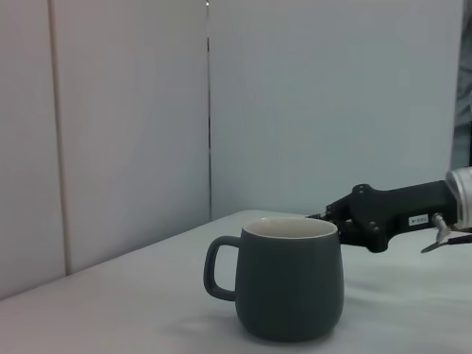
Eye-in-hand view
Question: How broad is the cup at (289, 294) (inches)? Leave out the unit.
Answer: 5.0

